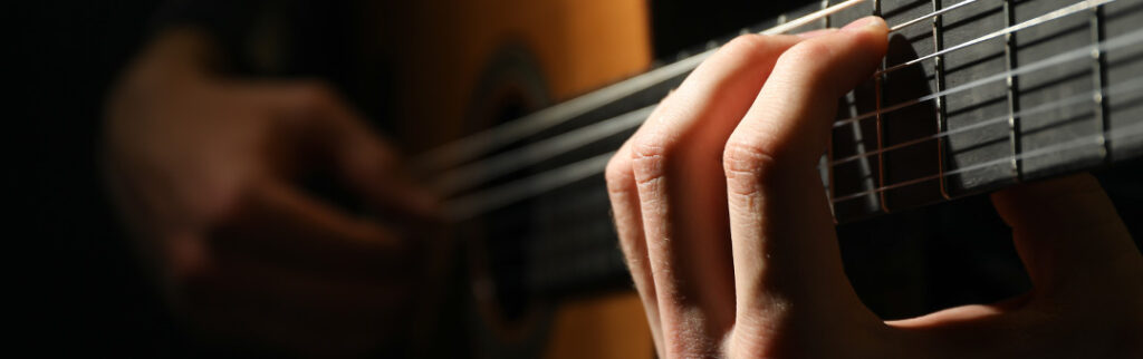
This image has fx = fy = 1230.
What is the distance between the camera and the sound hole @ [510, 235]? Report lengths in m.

The photo places the sound hole @ [510, 235] at a depth of 0.52 metres.

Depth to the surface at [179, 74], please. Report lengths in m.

The surface at [179, 74] lies at roughly 0.60 metres from the camera.

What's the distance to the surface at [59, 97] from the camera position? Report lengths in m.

From the lens, the surface at [59, 97] is about 0.71 metres away.

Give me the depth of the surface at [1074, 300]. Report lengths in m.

From where the picture was taken, the surface at [1074, 300] is about 0.29 metres away.

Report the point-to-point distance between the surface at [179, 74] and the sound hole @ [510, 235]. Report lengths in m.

The distance separating the surface at [179, 74] and the sound hole @ [510, 235] is roughly 0.20 metres.

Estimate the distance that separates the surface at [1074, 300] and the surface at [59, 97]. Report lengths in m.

The segment joining the surface at [1074, 300] and the surface at [59, 97] has a length of 0.59 metres.

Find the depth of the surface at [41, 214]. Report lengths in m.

Relative to the camera, the surface at [41, 214] sits at a depth of 0.69 metres.

